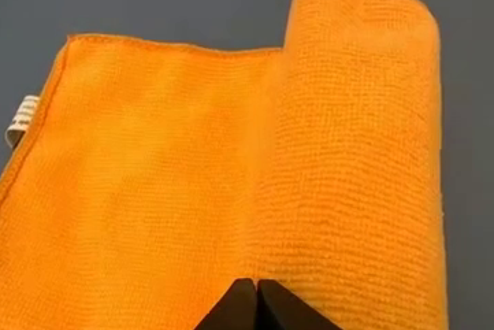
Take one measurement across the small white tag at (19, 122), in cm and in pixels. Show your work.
True size ~ 2.4 cm
Edge pixels: (8, 144), (34, 96)
Size in the image = sqrt((34 - 8)**2 + (144 - 96)**2) = 55 px
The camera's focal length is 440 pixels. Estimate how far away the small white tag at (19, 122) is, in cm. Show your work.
Distance = focal length * true size / size in the image = 440 * 2.4 / 55 = 19.2 cm
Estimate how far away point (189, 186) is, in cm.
16.9
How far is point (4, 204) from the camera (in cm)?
17.0
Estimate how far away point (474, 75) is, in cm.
18.0
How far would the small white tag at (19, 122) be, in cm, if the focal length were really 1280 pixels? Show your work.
Distance = focal length * true size / size in the image = 1280 * 2.4 / 55 = 55.9 cm
